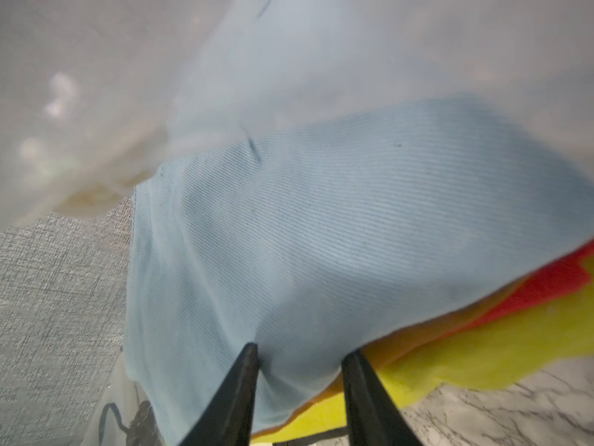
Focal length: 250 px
- Tell me the distance from the camera to the trousers near (338, 232). I need it in centimetres. Digits only.
= 7.9
- Tell me the distance from the camera to the point at (218, 270). I need it in centimetres. Digits only.
= 11.6
- Tell me the distance from the camera to the point at (109, 224). I need it in centimetres. Digits only.
= 53.5
- Tell me the distance from the camera to the point at (219, 305). I need it in centimetres. Digits only.
= 11.3
- Tell me the distance from the camera to the point at (174, 201). I need it in centimetres. Digits only.
= 14.8
- Tell me the distance from the camera to the point at (371, 232). I need it in centimetres. Digits only.
= 7.3
- So how far away from us is the point at (378, 416) in this picture? I need it in centimetres. Digits only.
= 6.2
